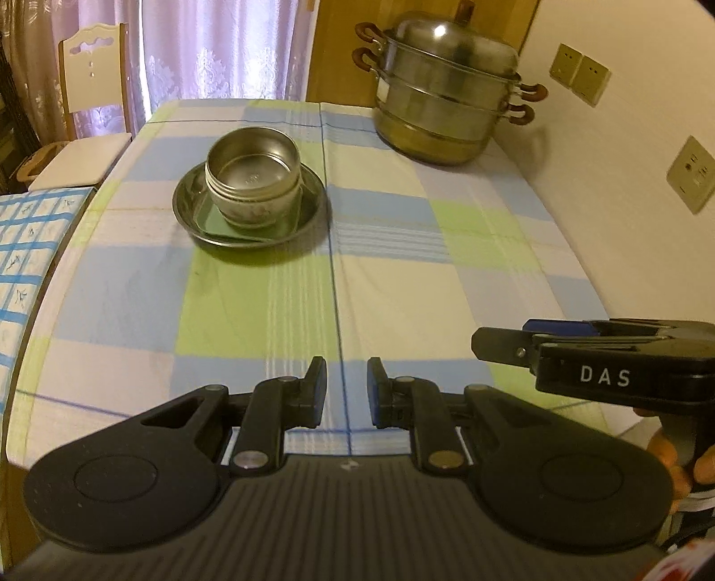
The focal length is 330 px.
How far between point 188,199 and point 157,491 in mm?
453

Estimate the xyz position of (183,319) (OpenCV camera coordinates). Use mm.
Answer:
(-185, 40, 338)

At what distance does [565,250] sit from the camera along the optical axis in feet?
1.789

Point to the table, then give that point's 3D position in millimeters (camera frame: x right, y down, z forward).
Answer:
[447, 291], at (129, 10, 430)

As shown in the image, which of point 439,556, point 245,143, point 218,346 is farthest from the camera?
point 245,143

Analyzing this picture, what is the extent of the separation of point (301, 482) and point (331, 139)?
655 mm

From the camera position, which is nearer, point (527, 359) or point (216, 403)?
point (216, 403)

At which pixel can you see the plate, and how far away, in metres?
(309,217), 0.446 metres

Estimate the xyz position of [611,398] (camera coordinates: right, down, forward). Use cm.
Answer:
(9.2, 4.1, 8.6)

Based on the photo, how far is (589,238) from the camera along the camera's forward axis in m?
0.514

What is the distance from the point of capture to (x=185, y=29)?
1.083 meters

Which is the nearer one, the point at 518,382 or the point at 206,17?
the point at 518,382

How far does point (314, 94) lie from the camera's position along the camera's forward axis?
2.361ft

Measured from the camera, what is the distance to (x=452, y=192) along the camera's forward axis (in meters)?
0.578

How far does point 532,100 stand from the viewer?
0.484 metres

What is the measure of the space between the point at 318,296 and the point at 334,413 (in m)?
0.142

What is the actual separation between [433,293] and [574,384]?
0.324 m

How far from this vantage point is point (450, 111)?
1.698ft

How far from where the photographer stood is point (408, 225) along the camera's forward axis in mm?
498
